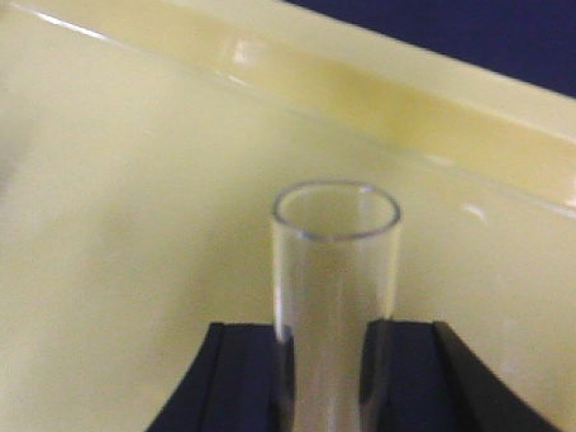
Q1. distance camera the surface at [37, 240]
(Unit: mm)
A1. Roughly 238 millimeters from the viewpoint.

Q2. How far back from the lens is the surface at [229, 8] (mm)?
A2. It's roughly 215 millimeters from the lens.

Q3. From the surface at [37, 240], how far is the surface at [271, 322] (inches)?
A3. Approximately 3.8 inches.

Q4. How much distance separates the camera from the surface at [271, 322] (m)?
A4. About 0.207 meters.

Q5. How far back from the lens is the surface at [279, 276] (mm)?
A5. 109 millimeters from the camera.

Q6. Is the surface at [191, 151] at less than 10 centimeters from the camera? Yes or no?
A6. No

